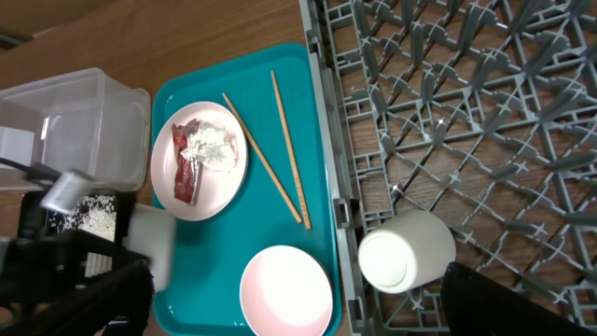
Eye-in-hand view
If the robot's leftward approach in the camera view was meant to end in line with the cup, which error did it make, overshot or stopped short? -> overshot
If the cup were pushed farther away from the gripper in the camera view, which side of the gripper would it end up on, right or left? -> right
